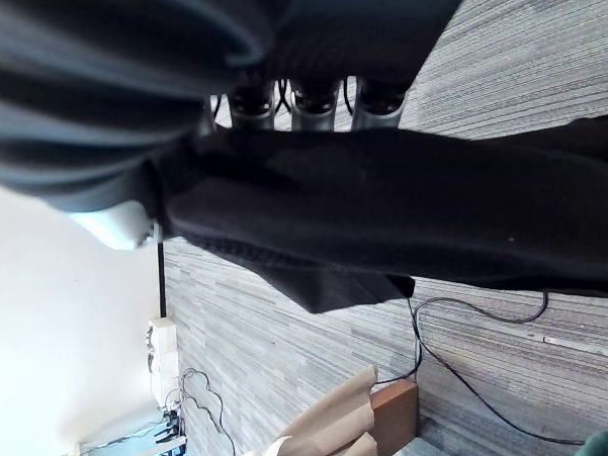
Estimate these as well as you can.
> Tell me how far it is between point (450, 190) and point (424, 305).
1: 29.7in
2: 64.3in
1
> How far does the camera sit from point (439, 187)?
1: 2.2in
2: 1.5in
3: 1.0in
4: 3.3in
4
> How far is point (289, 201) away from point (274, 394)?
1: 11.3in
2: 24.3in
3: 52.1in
3
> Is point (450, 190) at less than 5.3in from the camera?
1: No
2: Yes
2
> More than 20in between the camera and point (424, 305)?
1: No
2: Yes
2
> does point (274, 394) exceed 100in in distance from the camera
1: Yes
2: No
2
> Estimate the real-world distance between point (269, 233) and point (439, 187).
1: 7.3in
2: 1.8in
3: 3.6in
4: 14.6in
2
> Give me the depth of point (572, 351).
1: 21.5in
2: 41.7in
1
